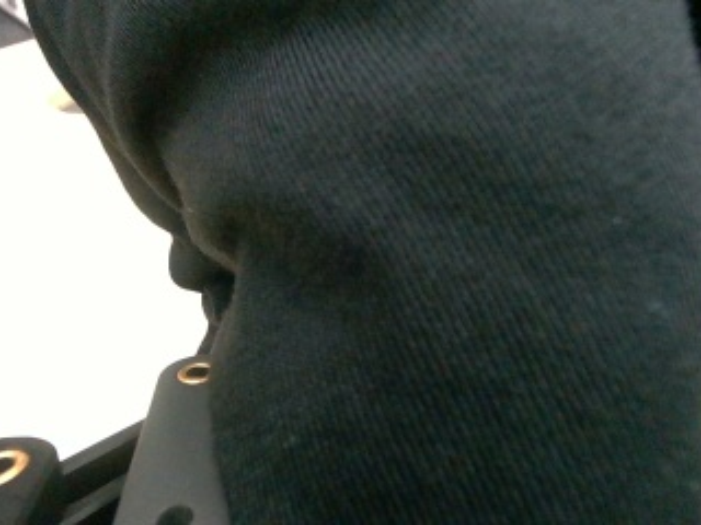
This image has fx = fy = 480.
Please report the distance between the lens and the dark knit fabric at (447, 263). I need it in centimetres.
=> 5 centimetres
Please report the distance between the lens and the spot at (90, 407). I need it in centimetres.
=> 20 centimetres
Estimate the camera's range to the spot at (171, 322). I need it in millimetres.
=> 233 millimetres
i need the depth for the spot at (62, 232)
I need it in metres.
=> 0.25 metres
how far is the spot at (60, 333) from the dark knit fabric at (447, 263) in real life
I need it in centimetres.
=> 22 centimetres
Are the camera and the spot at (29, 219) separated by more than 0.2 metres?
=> yep
